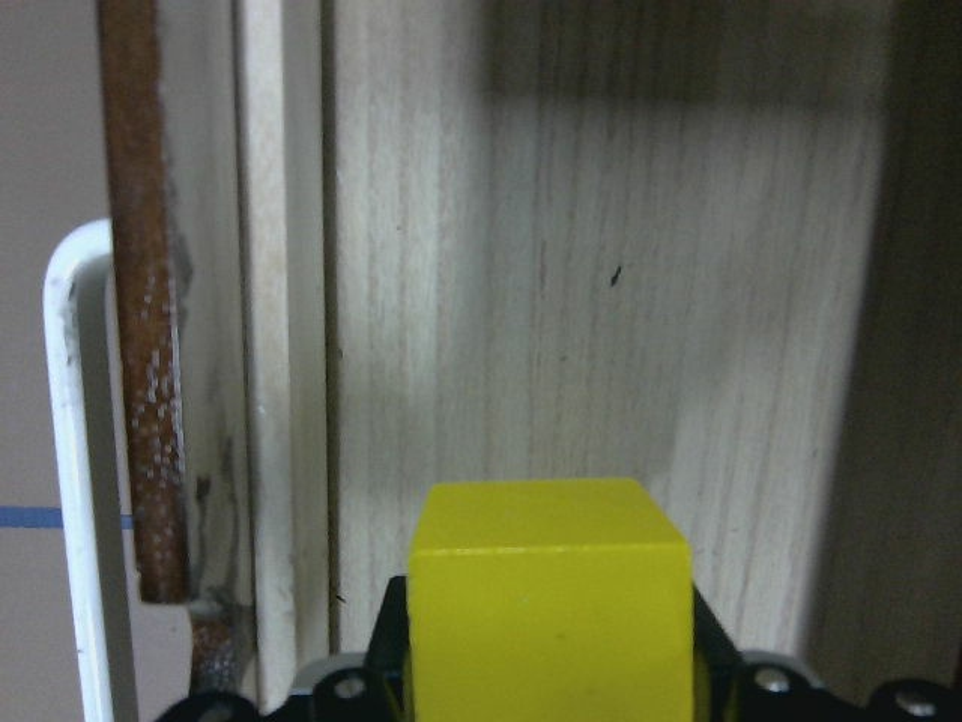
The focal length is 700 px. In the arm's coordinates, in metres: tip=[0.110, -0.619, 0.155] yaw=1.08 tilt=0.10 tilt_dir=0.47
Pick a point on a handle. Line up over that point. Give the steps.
Handle: at (68, 453)
Where the gripper would land: (519, 545)
Offset right in the picture ≈ -0.102 m
Offset up in the picture ≈ 0.041 m
Picture right, in the arm's axes = (cos(yaw), sin(yaw)) = (cos(1.08), sin(1.08)) = (0.471, 0.882)
Picture up, in the arm's axes = (-sin(yaw), cos(yaw)) = (-0.882, 0.471)
Move = offset right × picture right + offset up × picture up = -0.102 × (0.471, 0.882) + 0.041 × (-0.882, 0.471) = (-0.084, -0.071) m
New position = tip + move = (0.110, -0.619) + (-0.084, -0.071) = (0.026, -0.690) m
Distance to move = √((-0.084)² + (-0.071)²) = 0.110 m
Lined up before moving (within 0.02 m)? 0.110 ≥ 0.02, so no
